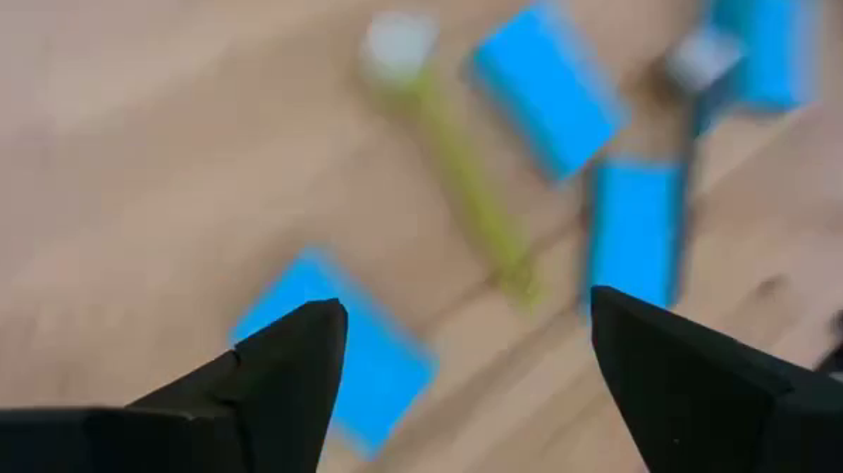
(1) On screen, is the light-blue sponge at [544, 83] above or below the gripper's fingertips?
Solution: Above.
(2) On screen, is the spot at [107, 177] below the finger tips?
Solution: No.
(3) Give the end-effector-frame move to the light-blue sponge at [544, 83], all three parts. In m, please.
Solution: 0.071 meters right; 0.040 meters up; 0.218 meters forward.
